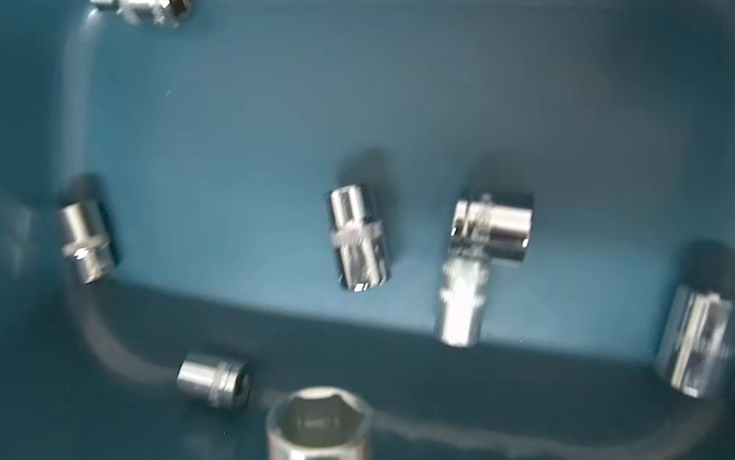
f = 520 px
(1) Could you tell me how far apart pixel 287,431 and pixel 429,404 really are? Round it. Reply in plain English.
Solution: From pixel 287,431 to pixel 429,404 it is 0.10m.
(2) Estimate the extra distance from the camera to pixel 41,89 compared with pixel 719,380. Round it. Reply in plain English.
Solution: The depth of pixel 41,89 minus the depth of pixel 719,380 comes out to 0.04m.
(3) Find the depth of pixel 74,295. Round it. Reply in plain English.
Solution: The distance between the lens and pixel 74,295 is 0.19m.
